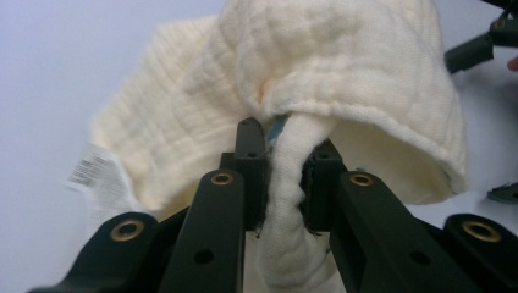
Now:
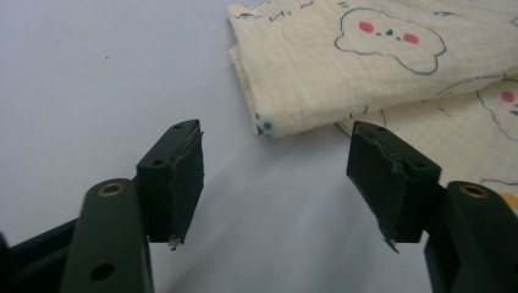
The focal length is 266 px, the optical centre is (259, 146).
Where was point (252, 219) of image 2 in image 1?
hidden
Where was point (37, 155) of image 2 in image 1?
out of view
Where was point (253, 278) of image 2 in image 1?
out of view
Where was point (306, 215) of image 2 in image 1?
hidden
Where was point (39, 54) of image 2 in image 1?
out of view
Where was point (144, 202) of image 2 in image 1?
on the gripper
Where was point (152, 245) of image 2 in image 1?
on the gripper
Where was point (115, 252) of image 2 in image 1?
on the gripper
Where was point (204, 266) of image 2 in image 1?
out of view
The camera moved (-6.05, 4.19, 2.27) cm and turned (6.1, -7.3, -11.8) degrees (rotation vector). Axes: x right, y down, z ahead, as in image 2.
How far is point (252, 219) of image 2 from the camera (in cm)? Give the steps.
Match in image 1: hidden, so can't triangulate
Depth ≈ 11.9 cm
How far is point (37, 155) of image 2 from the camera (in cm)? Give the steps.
Match in image 1: out of view, so can't triangulate
Depth ≈ 13.0 cm
